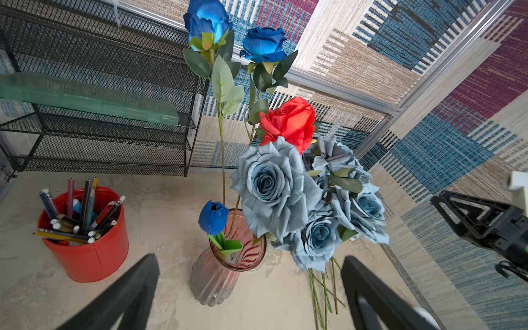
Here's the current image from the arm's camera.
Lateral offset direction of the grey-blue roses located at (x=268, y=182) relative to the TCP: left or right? right
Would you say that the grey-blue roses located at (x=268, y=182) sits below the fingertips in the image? no
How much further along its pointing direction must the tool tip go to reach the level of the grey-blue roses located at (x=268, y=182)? about 3.7 in
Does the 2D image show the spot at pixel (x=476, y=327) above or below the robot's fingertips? below
